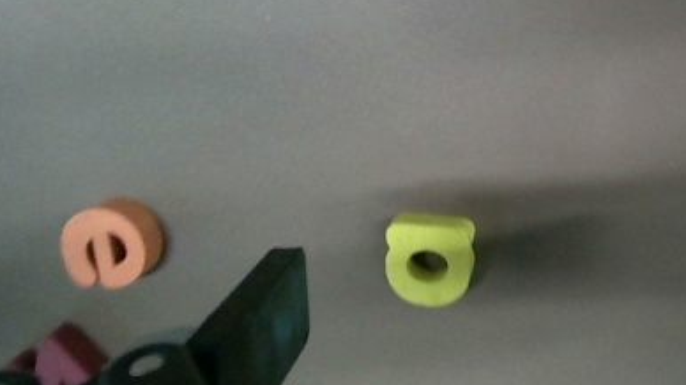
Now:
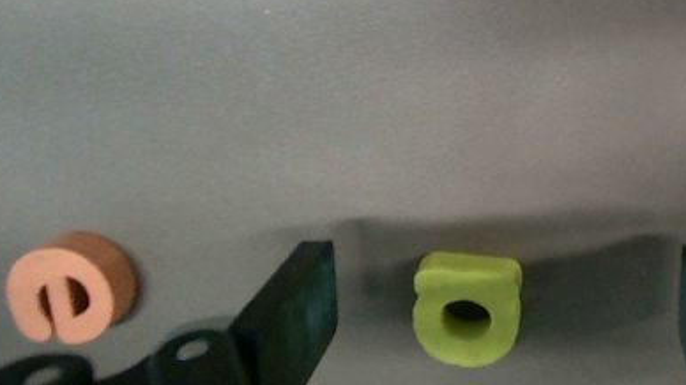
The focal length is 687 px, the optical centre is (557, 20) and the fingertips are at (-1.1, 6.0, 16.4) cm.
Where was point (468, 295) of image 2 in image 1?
[429, 247]
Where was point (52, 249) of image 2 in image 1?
[97, 210]
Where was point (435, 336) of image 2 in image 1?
[403, 280]
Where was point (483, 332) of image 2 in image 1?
[442, 277]
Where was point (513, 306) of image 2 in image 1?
[467, 255]
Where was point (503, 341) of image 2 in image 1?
[458, 284]
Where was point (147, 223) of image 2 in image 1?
[173, 190]
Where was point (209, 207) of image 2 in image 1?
[223, 177]
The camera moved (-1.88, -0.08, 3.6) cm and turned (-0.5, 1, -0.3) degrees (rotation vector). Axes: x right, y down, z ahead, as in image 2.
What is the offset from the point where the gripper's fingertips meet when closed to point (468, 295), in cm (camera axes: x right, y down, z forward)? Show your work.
Match in image 1: (429, 247)
Lens distortion: small
Without the rotation = (429, 247) rotated by (0.5, -1, 0.3) degrees = (416, 240)
Disparity in y = 240 - 295 = -55 px
Pixels from centre = 240 - 20 = 220 px
Depth = (focal length * move down - pixels from centre * move ahead) / disparity = (687 * (-0.08) - 220 * 3.6) / (-55) = (-54.96 - 792) / (-55) = -846.96 / (-55) = 15.4 cm
Right of the camera = (x - centre x) * depth / focal length = (468 - 557) * 15.4 / 687 = -2.0 cm
Down from the camera = (y - centre y) * depth / focal length = (295 - 20) * 15.4 / 687 = 6.2 cm
From the fingertips = (right, down, depth) - fingertips = (-2.0, 6.2, 15.4) - (-1.1, 6.0, 16.4) = (-0.9, 0.2, -1.0) cm
Between the fingers? yes
